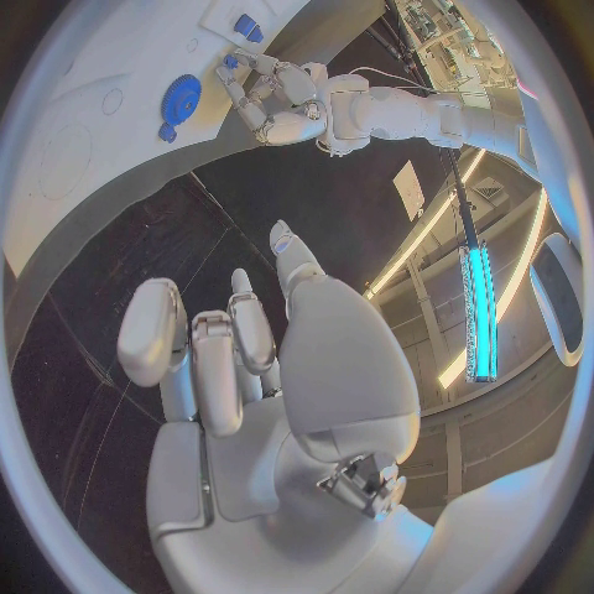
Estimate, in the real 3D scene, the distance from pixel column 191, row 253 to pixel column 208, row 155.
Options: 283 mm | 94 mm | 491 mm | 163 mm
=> 491 mm
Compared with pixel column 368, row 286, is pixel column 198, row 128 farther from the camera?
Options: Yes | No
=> No
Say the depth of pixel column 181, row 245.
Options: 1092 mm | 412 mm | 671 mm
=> 671 mm
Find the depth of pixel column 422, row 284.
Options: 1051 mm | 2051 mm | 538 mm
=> 2051 mm
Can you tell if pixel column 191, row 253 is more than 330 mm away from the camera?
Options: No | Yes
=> Yes
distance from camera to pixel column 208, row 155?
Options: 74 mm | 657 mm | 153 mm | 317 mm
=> 317 mm
